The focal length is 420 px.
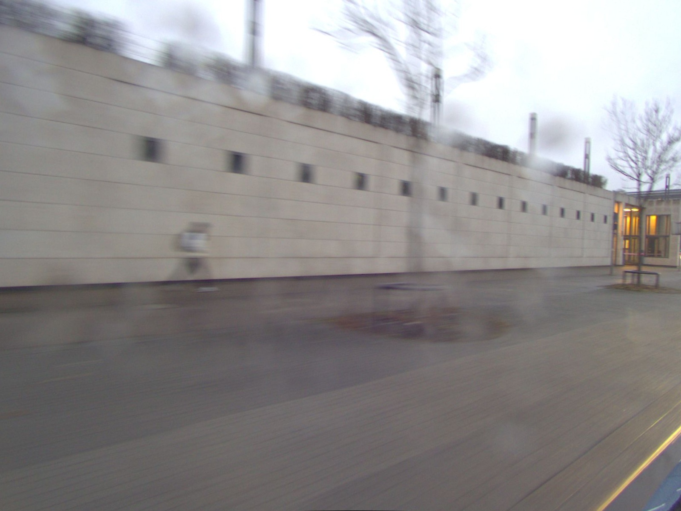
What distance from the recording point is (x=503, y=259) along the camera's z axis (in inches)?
850

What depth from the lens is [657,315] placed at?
9139 mm

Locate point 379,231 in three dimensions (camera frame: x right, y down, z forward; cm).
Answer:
(147, -88, 1608)

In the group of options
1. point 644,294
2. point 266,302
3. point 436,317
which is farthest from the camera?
point 644,294

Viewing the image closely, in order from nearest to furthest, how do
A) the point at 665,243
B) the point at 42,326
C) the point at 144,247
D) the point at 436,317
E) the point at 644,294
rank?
the point at 436,317, the point at 42,326, the point at 144,247, the point at 644,294, the point at 665,243

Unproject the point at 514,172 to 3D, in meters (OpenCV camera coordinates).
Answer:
(9.21, -4.22, 21.95)

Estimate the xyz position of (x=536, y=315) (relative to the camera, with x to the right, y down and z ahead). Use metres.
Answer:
(4.01, 1.18, 8.52)

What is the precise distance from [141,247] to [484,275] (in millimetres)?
13057

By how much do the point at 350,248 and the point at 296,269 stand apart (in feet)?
7.75

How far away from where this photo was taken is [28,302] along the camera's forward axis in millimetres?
8133

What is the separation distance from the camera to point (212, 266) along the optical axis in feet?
39.9

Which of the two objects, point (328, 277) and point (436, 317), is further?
point (328, 277)

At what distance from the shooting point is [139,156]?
10881 mm

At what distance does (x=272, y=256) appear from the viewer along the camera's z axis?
13311 millimetres

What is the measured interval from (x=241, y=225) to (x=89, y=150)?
165 inches

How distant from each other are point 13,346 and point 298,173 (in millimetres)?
8431

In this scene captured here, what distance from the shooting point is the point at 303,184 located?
1390 cm

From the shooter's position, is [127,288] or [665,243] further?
[665,243]

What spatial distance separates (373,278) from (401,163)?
4989mm

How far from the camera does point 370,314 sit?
795 centimetres

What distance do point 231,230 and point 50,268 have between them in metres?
4.40

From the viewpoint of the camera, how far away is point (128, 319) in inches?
427

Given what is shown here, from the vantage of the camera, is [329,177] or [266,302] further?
[329,177]
